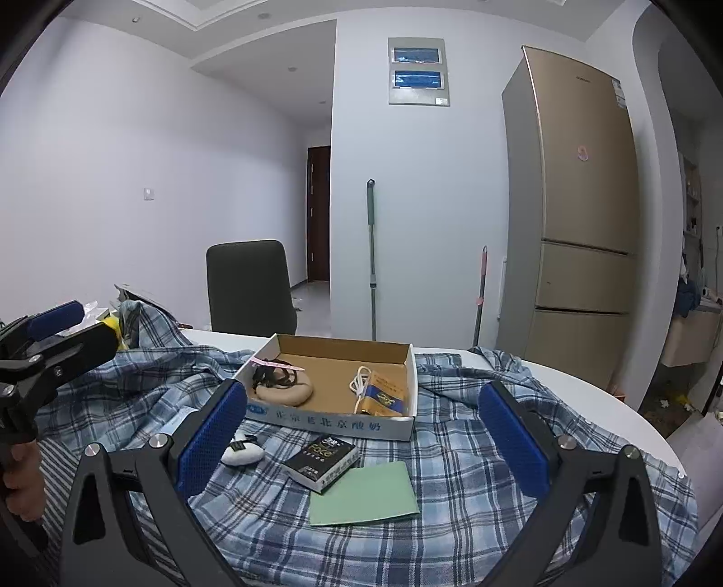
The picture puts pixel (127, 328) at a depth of 35.7 centimetres.
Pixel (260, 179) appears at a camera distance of 283.3 centimetres.
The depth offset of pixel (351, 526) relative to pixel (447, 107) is -97.5 centimetres.
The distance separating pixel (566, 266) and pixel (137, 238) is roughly 233.3 centimetres.
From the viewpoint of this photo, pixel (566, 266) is 80.9 centimetres away.
